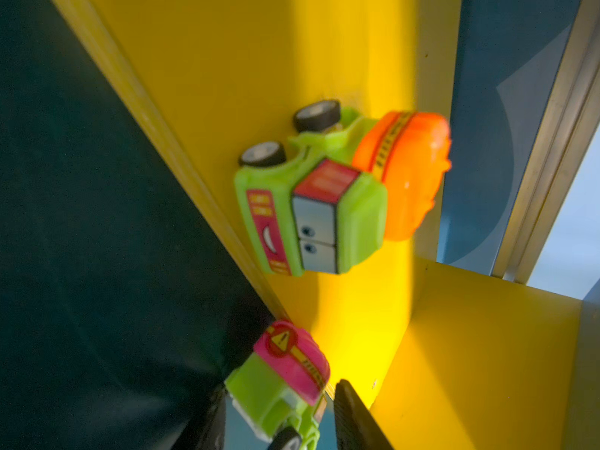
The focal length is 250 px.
### Could you estimate how far point column 447, row 339 is from the camera?
1) 16.6 cm
2) 24.6 cm
2

### Estimate depth: point column 409, row 357.
1) 40.8 cm
2) 24.3 cm
3) 68.7 cm
2

### From where this photo was taken, how far away is point column 347, row 30?
1) 8.2 cm
2) 4.2 cm
1

